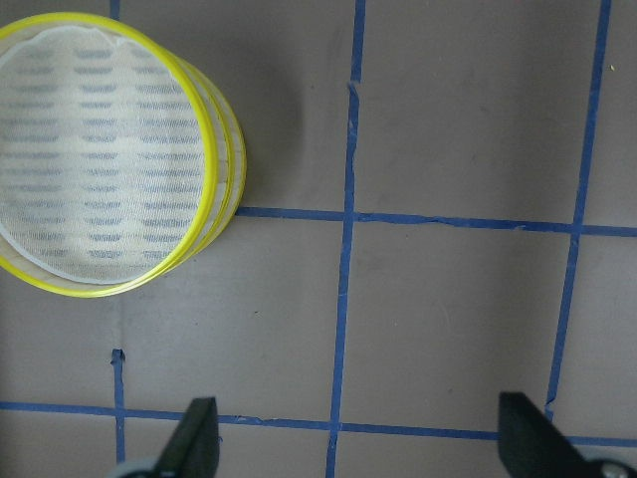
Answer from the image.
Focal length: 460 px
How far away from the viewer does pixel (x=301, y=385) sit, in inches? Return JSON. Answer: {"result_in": 20.3}
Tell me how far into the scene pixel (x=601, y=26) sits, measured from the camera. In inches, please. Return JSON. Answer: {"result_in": 17.4}
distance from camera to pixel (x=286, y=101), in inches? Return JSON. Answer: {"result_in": 18.2}
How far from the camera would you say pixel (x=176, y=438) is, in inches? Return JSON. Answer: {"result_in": 4.7}
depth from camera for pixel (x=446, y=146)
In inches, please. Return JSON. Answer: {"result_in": 18.3}
